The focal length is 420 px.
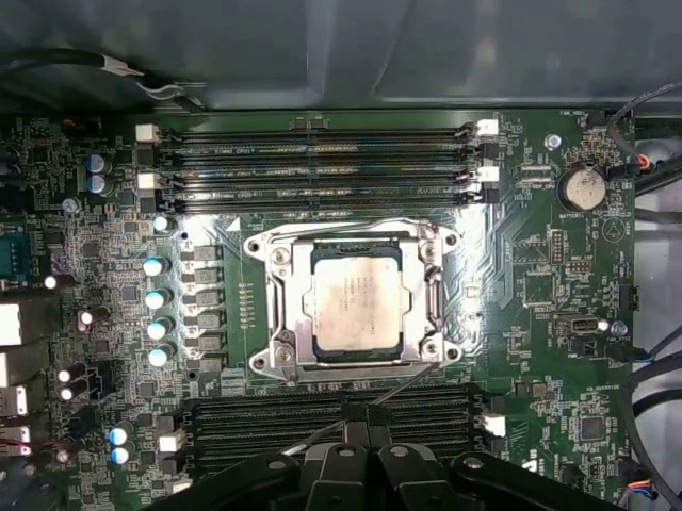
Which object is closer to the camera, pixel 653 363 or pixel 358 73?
pixel 358 73

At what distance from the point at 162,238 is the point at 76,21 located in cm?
9.6

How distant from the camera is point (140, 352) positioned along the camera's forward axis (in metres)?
0.200

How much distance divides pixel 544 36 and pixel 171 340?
19.4 centimetres

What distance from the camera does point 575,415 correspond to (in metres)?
0.218

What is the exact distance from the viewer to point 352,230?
0.655 feet

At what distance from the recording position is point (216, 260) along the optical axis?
19.8 centimetres

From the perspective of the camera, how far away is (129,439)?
0.197m

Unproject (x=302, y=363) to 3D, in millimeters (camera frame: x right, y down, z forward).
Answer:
(-18, 48, 200)

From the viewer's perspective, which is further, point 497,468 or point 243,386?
point 243,386

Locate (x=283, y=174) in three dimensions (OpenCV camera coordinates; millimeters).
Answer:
(-26, -41, 198)

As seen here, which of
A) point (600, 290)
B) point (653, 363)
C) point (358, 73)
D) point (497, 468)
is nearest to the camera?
point (497, 468)

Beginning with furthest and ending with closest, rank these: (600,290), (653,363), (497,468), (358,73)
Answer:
(600,290), (653,363), (358,73), (497,468)

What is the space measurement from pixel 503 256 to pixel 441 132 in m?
0.068

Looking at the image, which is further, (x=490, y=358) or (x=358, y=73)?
(x=490, y=358)

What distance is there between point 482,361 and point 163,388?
15.7 centimetres

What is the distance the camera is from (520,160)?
0.680 ft

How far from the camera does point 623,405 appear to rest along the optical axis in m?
0.214

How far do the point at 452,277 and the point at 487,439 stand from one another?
0.078m

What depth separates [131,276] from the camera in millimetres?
197

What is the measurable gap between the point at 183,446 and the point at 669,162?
0.284 metres

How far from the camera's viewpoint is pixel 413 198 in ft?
0.663

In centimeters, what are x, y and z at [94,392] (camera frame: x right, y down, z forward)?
(-11.2, 6.0, 19.0)
